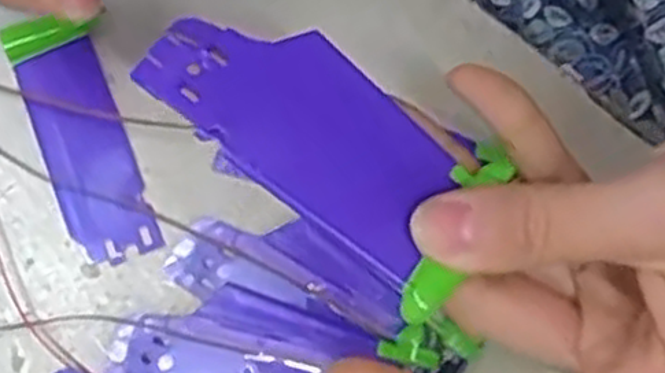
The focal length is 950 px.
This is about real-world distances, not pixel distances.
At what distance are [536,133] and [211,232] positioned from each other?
0.339ft

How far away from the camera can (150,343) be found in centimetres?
27.2

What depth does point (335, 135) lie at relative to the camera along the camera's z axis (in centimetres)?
22.8

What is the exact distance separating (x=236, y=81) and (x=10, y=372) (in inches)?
4.82

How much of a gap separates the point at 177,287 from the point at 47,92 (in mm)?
73

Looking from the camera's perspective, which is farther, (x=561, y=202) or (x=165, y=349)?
(x=165, y=349)

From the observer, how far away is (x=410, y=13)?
300mm

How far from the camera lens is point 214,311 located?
0.274 m

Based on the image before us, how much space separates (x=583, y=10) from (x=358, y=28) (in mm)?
167

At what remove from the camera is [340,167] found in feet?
0.744

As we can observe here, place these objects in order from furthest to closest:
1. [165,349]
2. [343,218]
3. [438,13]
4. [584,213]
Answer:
[438,13]
[165,349]
[343,218]
[584,213]

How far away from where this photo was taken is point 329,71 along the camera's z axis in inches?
9.05

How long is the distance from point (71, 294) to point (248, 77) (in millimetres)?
103

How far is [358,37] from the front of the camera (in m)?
0.299

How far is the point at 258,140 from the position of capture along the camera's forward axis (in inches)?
8.72

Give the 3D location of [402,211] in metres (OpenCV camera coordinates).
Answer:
(0.016, 0.006, 0.225)

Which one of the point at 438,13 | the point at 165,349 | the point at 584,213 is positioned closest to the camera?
the point at 584,213

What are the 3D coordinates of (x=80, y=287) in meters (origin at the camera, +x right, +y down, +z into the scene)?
(-0.077, 0.031, 0.284)

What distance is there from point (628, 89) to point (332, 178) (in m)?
0.253

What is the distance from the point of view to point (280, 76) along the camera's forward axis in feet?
0.743

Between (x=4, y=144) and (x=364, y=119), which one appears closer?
(x=364, y=119)

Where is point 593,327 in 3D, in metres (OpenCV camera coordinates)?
(0.060, 0.032, 0.223)
